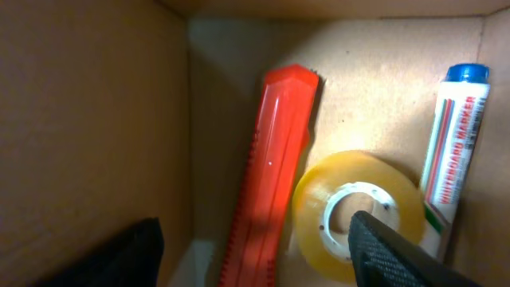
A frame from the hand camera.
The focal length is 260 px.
fingers to the blue cap how far
Measure in inches. Digits only.
=> 4.2
